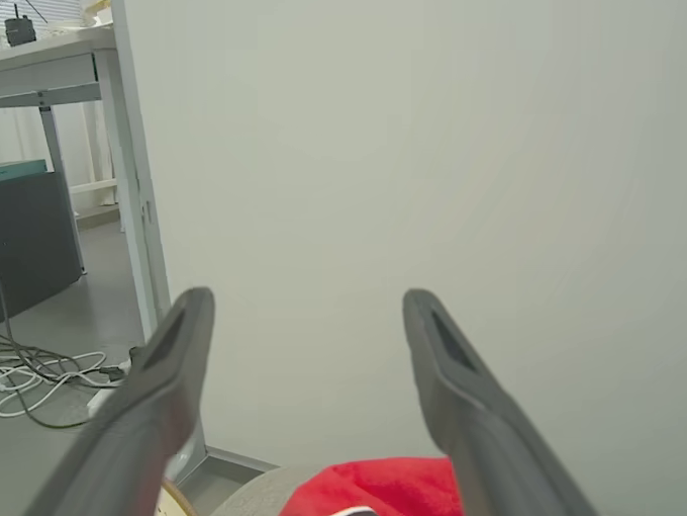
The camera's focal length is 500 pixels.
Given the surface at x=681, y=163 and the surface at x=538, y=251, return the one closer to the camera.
surface at x=681, y=163
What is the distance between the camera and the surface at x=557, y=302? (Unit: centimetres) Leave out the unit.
54.3
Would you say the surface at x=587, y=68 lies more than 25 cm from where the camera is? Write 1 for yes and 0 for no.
1
